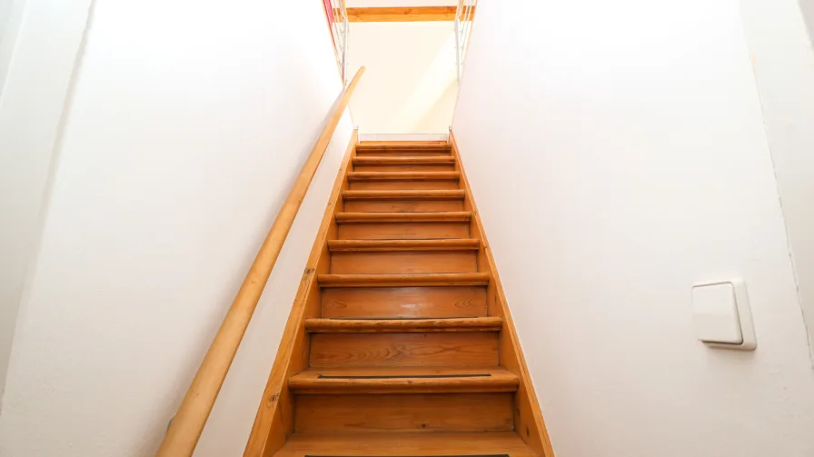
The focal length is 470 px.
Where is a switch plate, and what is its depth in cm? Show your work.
Location: (723, 315)
Edge pixels: (705, 283), (743, 350)
Size in the image = √((743 - 705)² + (350 - 283)²) = 77 px
True size ≈ 9.5 cm
Depth = focal length × true size / size in the image = 470 × 9.5 / 77 = 58.0 cm
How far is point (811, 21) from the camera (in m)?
0.523
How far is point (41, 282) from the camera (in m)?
0.556
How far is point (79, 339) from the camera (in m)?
0.587
